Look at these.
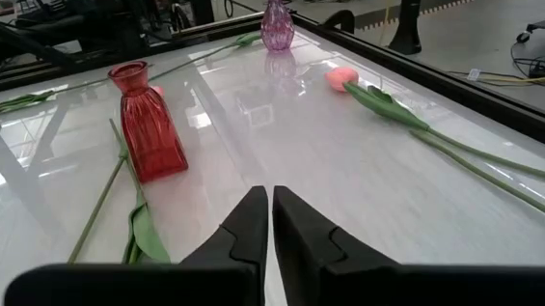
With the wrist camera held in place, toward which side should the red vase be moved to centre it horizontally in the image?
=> right
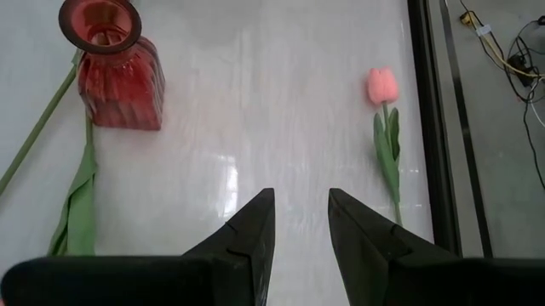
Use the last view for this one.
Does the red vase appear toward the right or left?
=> left
